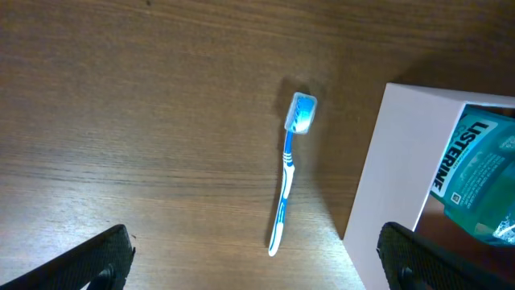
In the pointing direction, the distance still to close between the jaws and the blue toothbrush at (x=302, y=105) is 156 mm.
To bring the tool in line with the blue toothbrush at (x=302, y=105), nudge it right.
